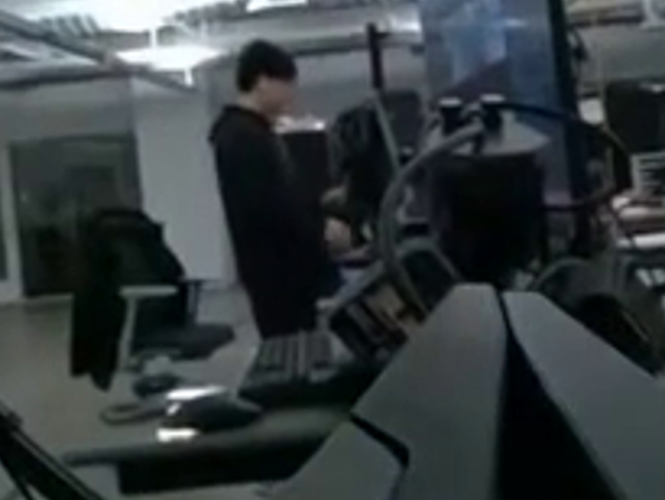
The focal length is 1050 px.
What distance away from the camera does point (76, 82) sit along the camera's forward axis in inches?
201.29

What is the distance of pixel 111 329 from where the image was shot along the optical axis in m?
4.098

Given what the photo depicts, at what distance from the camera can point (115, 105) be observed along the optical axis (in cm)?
511.0

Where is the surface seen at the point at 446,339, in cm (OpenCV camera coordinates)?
(1.0, 0.8, 9.3)

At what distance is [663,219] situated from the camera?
512.8 cm

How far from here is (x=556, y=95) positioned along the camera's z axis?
115.0cm

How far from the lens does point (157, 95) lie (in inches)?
201.25

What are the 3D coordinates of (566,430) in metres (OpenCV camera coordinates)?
(0.017, 0.013, 0.078)

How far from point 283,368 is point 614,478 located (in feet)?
4.614

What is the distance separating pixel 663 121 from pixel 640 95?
6.74 inches

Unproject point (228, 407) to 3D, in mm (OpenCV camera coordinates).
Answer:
(-123, 187, 1314)

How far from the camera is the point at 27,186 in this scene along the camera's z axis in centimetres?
509.9

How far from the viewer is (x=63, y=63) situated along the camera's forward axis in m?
5.107

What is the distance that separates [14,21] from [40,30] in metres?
0.127

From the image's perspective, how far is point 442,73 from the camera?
1575 mm
